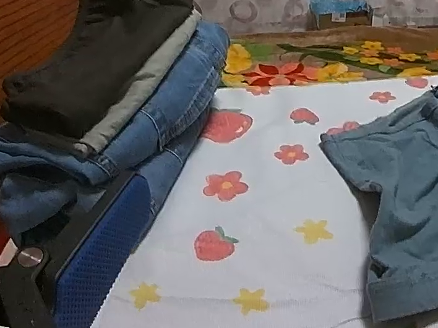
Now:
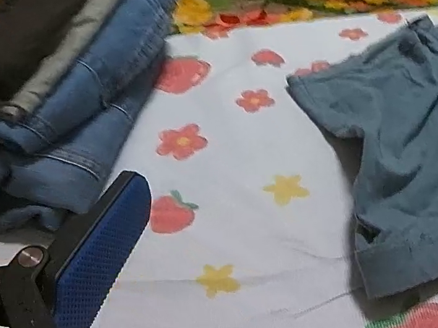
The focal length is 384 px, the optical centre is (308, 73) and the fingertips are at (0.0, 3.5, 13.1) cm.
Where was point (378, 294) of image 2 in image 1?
[382, 318]
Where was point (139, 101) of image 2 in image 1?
[189, 147]
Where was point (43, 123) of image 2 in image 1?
[108, 161]
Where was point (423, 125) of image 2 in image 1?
[436, 183]
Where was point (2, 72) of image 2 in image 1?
[73, 114]
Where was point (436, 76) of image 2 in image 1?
out of view
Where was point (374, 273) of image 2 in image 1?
[380, 302]
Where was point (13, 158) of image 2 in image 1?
[79, 187]
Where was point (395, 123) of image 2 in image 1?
[411, 181]
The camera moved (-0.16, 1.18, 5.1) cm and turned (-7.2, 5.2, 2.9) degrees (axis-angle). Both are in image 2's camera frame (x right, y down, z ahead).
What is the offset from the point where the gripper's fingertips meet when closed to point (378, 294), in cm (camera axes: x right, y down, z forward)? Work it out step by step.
Match in image 1: (382, 318)
Lens distortion: too large to triangulate
Depth ≈ 17.4 cm
Right of the camera ≈ 3.7 cm
Down from the camera ≈ 11.6 cm
Offset = (right, down, depth) - fingertips = (3.7, 11.6, 17.4) - (0.0, 3.5, 13.1) = (3.7, 8.1, 4.3) cm
Between the fingers? no
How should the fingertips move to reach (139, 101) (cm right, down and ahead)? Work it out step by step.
Match in image 1: (189, 147)
Lens distortion: too large to triangulate
Depth ≈ 32.4 cm
Right of the camera ≈ -15.3 cm
Down from the camera ≈ 2.5 cm
Offset = (right, down, depth) - fingertips = (-15.3, 2.5, 32.4) - (0.0, 3.5, 13.1) = (-15.3, -1.0, 19.3) cm
Between the fingers? no
